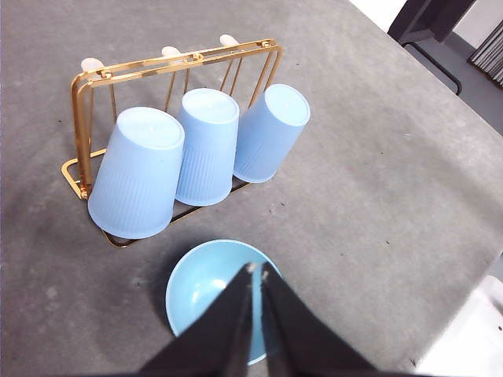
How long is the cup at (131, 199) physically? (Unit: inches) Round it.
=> 5 inches
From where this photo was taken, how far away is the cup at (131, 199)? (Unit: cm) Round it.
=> 32 centimetres
